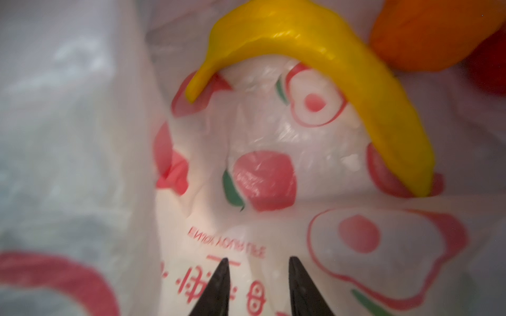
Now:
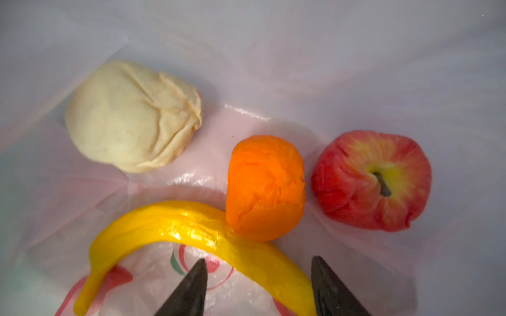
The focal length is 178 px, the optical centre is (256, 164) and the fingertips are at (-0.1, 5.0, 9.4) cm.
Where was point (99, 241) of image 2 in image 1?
[222, 24]
